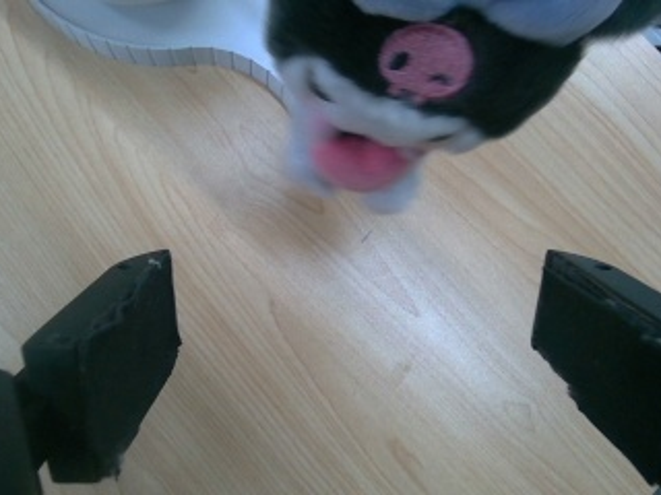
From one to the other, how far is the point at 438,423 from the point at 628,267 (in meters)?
0.137

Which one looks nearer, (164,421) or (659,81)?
(164,421)

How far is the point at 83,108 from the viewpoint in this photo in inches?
8.72

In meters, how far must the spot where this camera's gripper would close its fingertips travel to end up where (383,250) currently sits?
0.123

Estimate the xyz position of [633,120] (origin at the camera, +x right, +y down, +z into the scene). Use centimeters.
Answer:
(17.5, -7.4, 26.4)

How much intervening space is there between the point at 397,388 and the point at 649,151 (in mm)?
200

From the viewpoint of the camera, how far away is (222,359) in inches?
8.50

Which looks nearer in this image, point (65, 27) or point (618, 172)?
point (65, 27)

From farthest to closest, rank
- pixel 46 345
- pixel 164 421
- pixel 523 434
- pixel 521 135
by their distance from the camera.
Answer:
pixel 521 135 > pixel 523 434 > pixel 164 421 > pixel 46 345

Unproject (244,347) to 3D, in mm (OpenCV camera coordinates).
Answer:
(-42, 49, 218)

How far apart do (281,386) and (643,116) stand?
256 mm

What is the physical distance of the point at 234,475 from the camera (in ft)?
0.690

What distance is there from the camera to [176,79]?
9.06 inches

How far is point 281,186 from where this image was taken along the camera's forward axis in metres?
0.231

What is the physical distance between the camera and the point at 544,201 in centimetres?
25.0

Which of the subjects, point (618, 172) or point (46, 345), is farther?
point (618, 172)

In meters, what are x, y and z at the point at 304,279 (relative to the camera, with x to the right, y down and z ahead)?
(-0.013, 0.016, 0.226)

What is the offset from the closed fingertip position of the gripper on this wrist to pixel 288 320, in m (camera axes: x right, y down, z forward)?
(-0.026, 0.030, 0.110)

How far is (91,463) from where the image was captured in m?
0.065

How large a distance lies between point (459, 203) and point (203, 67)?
0.154 meters

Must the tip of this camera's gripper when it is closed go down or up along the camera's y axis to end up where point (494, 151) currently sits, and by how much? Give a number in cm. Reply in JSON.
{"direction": "up", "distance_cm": 5.9}

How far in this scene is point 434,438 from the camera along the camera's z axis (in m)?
0.225

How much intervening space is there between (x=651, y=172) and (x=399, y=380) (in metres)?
0.189

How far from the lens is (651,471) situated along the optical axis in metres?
0.069

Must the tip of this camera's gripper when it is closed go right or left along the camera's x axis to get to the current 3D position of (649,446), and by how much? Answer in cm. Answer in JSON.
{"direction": "right", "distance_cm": 4.3}

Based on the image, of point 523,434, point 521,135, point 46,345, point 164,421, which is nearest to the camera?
point 46,345

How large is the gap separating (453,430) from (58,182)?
9.12 inches
